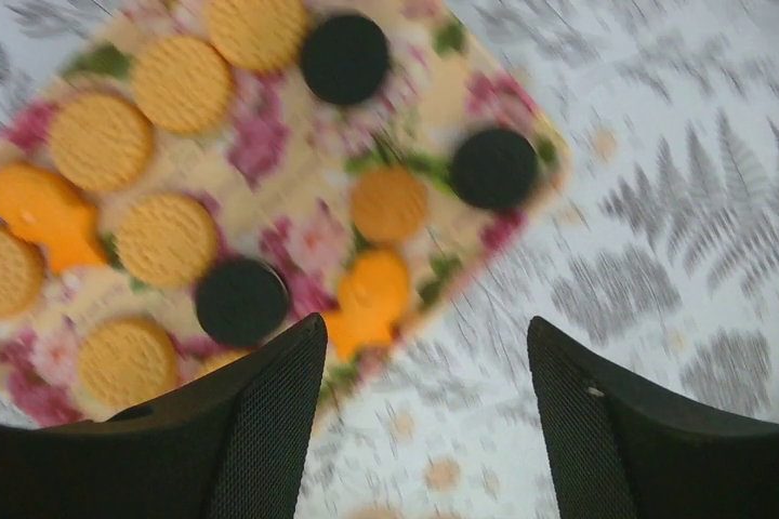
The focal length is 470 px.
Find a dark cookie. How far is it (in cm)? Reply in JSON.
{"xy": [345, 65], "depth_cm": 23.1}
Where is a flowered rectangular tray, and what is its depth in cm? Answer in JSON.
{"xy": [268, 170], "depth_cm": 24.1}
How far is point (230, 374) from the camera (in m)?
0.096
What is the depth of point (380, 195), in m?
0.236
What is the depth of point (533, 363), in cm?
14.0
